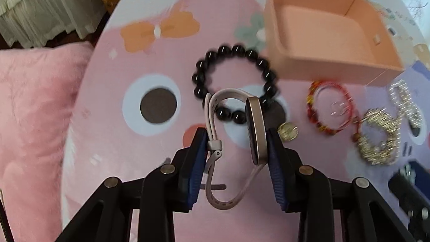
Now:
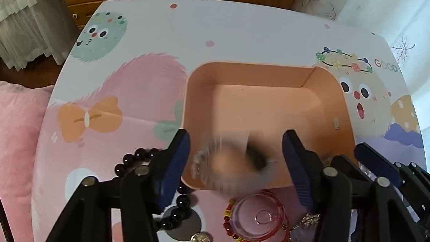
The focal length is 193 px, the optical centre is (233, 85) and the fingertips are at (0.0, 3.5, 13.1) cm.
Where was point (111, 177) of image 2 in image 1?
[190, 75]
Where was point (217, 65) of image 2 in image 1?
out of view
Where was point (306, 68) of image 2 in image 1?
out of view
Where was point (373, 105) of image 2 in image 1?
[400, 42]
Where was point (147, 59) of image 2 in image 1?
out of view
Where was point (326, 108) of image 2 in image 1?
[366, 31]
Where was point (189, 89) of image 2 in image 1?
out of view
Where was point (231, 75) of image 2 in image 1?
out of view
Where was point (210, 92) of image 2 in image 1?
[278, 9]
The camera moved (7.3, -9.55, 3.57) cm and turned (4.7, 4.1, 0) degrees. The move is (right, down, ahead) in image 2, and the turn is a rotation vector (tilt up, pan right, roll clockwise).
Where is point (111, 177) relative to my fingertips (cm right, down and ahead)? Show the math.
In image 1: (190, 75)
Lens distortion: too large to triangulate
Estimated depth ~ 16.5 cm
Right of the camera ~ -13.6 cm
Down from the camera ~ 10.3 cm
Offset = (right, down, depth) - fingertips = (-13.6, 10.3, 16.5) - (0.0, 3.5, 13.1) = (-13.6, 6.8, 3.4) cm
Between the fingers? no
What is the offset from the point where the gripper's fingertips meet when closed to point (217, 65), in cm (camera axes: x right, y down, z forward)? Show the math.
In image 1: out of view, so can't triangulate
Estimated depth ~ 20.5 cm
Right of the camera = (x - centre x) * depth / focal length = (217 - 233) * 20.5 / 193 = -1.7 cm
Down from the camera = (y - centre y) * depth / focal length = (65 - 85) * 20.5 / 193 = -2.1 cm
Offset = (right, down, depth) - fingertips = (-1.7, -2.1, 20.5) - (0.0, 3.5, 13.1) = (-1.7, -5.6, 7.4) cm
Between the fingers? no
